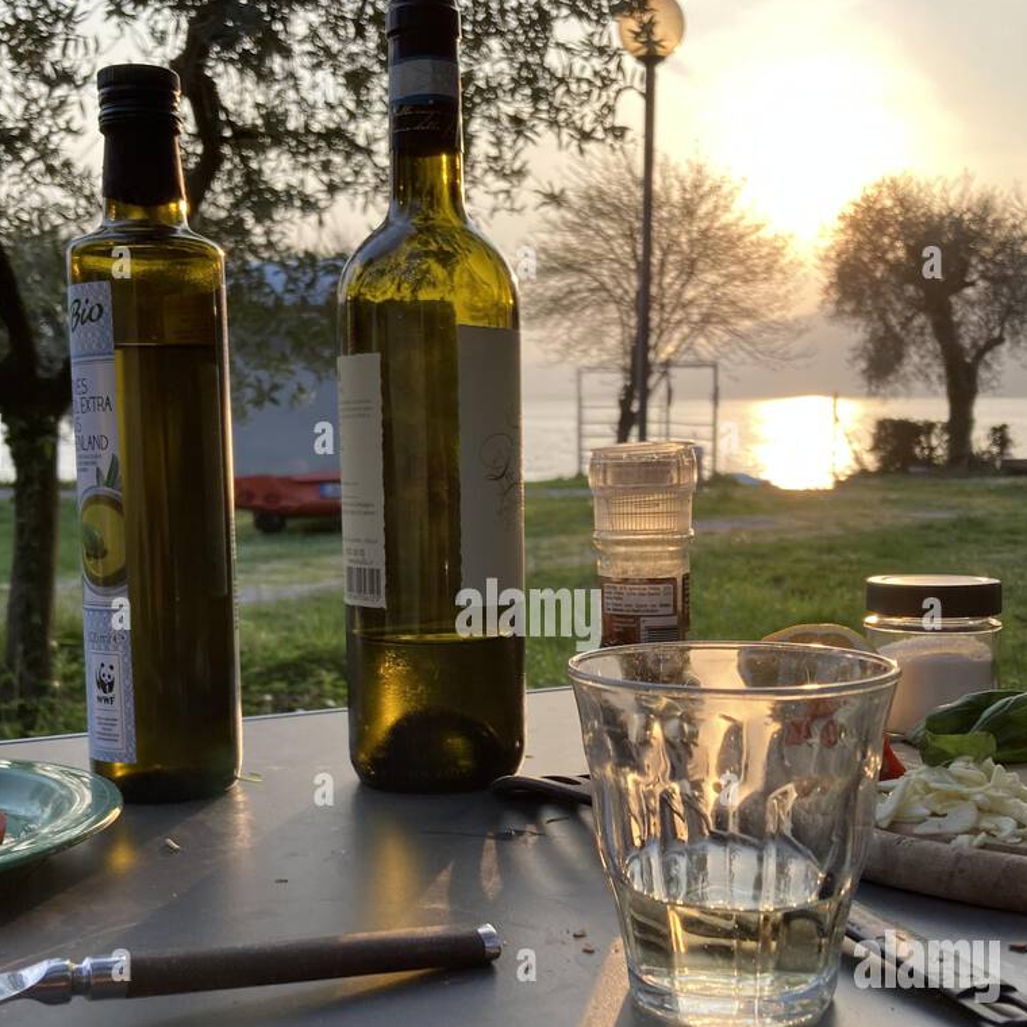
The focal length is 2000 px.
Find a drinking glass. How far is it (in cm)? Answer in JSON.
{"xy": [734, 815], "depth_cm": 51.2}
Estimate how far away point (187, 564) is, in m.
0.688
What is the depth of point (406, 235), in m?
0.706
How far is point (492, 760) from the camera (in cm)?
74.4
